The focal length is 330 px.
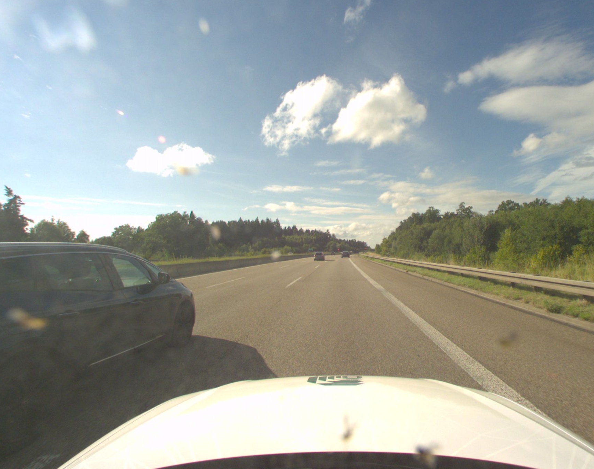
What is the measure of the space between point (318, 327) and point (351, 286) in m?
7.69

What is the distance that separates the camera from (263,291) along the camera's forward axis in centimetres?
1313

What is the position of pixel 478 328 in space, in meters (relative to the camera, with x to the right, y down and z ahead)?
(3.53, 1.78, 6.10)

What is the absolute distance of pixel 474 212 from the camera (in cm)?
6169

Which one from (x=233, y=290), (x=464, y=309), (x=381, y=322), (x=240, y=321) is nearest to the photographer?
(x=381, y=322)

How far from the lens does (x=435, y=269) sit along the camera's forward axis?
20174 millimetres

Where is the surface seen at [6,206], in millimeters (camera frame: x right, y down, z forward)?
(-62243, -5923, 79616)

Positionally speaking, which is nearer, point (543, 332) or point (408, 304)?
point (543, 332)

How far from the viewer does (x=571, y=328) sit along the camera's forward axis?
5844 millimetres

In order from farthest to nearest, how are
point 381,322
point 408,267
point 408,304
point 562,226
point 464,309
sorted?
point 562,226 → point 408,267 → point 408,304 → point 464,309 → point 381,322

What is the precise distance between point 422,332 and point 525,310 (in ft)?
13.4

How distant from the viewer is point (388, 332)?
5996mm

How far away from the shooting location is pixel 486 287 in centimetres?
1147

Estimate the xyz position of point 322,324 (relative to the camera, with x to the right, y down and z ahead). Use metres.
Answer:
(0.55, 1.85, 6.87)

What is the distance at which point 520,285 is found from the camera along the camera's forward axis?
419 inches

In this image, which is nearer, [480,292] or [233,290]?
[480,292]

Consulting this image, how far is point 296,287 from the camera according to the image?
47.6 feet

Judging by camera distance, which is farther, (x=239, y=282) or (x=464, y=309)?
(x=239, y=282)

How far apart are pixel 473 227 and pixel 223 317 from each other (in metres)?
64.6

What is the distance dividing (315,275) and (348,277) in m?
2.56

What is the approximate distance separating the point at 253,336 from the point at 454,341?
11.5 feet

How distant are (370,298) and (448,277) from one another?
7011 mm

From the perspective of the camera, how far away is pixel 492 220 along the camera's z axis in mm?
61419
